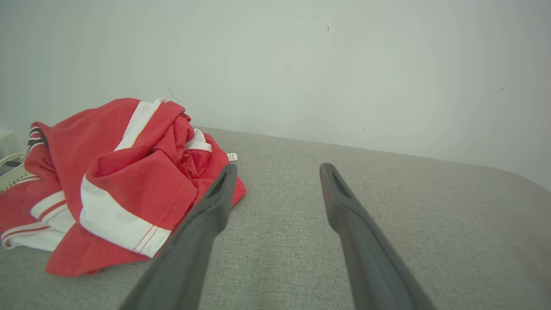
Q1. What distance separates pixel (x=69, y=181) from the camera? Tell me briefly.
A1. Pixel (x=69, y=181) sits about 17 centimetres away.

Q2. Please report the distance between the lens and pixel (x=145, y=190). Tell me briefly.
A2. Pixel (x=145, y=190) sits about 18 centimetres away.

Q3. Work out whether pixel (x=233, y=87) or pixel (x=439, y=252) is the more distant one. Tell me briefly.
A3. My answer is pixel (x=233, y=87).

Q4. Distance between pixel (x=233, y=87) and pixel (x=145, y=190) please
Tell me briefly.
A4. 43 centimetres

Q5. How far back is pixel (x=288, y=86) relative to pixel (x=83, y=135), as seen by the camera? Tell me briefly.
A5. by 35 centimetres

Q6. Please tell me the depth of pixel (x=383, y=115) as seen from the camera. Tell me briefly.
A6. Pixel (x=383, y=115) sits about 59 centimetres away.

Q7. Pixel (x=83, y=135) is how far from pixel (x=439, y=252)? Tell me briefly.
A7. My estimate is 39 centimetres.

